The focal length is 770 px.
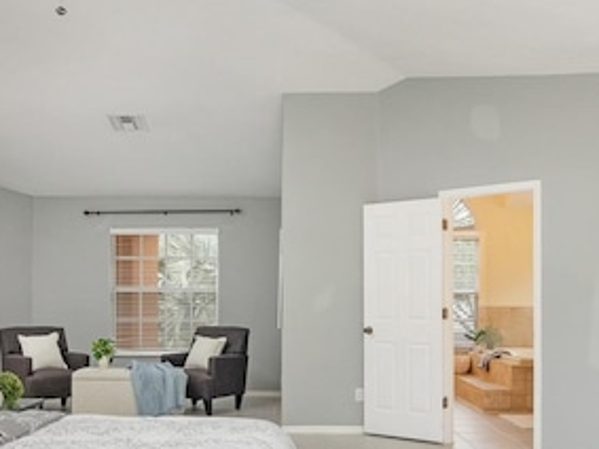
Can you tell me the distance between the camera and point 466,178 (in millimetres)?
6165

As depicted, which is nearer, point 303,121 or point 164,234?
point 303,121

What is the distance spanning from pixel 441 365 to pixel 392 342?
47cm

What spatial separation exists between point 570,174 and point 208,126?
382cm

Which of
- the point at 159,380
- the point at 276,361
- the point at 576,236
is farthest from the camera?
the point at 276,361

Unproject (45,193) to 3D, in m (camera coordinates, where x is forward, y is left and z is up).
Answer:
(9.96, 3.15, 0.35)

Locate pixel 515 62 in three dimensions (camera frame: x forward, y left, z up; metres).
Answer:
(5.65, -1.59, 1.17)

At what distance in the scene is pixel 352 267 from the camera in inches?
264

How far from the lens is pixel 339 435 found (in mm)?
6470

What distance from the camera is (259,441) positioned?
3025 millimetres

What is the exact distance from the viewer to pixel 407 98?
652 centimetres

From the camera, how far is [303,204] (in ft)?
22.3

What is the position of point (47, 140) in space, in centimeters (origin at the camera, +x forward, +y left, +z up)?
(855, 267, 86)

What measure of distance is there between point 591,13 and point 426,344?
2.81 meters

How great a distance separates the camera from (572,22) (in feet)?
15.7

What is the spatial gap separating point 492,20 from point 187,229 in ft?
19.3

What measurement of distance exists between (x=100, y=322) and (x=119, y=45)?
446 cm

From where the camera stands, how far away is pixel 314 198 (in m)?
6.80

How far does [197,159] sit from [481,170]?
12.4 feet

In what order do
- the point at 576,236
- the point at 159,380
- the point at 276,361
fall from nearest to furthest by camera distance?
1. the point at 576,236
2. the point at 159,380
3. the point at 276,361

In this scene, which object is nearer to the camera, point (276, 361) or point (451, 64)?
point (451, 64)

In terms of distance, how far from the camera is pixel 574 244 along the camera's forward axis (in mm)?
5528

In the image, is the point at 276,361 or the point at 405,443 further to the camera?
the point at 276,361
